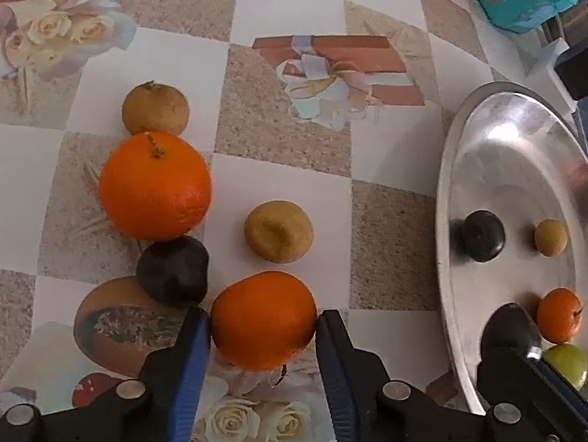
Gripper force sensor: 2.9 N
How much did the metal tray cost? Can't tell from the photo.
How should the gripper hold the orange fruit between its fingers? Gently, so it isn't squashed.
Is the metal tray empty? No, it has things on it.
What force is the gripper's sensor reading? 2.9 N
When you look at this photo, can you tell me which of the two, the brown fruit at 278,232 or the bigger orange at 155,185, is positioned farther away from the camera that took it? The brown fruit.
